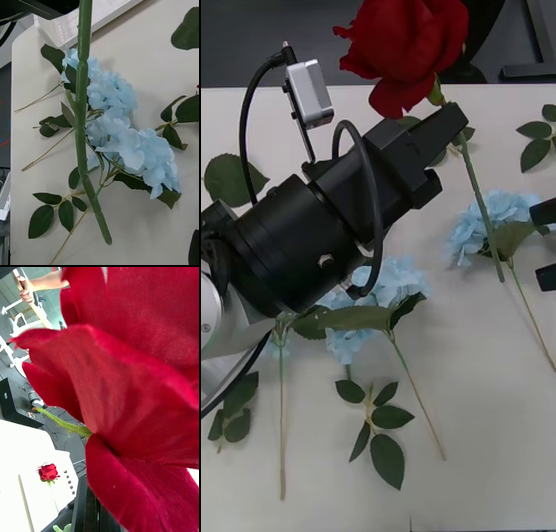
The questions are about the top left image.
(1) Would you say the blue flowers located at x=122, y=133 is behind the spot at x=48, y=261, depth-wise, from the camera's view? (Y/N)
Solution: N
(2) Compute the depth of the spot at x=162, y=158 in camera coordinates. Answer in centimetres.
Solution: Somewhere near 30.0 centimetres.
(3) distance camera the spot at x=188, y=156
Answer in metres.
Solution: Looks like 0.375 metres.
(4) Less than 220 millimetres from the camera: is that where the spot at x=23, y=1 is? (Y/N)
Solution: Y
